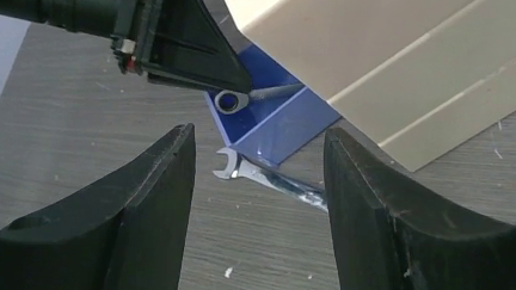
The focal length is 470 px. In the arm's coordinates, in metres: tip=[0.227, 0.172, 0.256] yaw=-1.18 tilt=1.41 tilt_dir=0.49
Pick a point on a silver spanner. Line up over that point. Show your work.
Silver spanner: pixel (240, 167)
Going straight down, the gripper lands at: (442, 247)
Error right in the picture ≈ -0.171 m
Error up in the picture ≈ 0.087 m
Picture right, in the arm's axes = (cos(yaw), sin(yaw)) = (cos(-1.18), sin(-1.18)) = (0.381, -0.925)
Picture up, in the arm's axes = (-sin(yaw), cos(yaw)) = (0.925, 0.381)
Move = error right × picture right + error up × picture up = -0.171 × (0.381, -0.925) + 0.087 × (0.925, 0.381) = (0.015, 0.191) m
New position = tip + move = (0.227, 0.172) + (0.015, 0.191) = (0.242, 0.363) m
Distance to move = √(0.015² + 0.191²) = 0.192 m
Lined up already (within 0.02 m)? 0.192 ≥ 0.02, so no
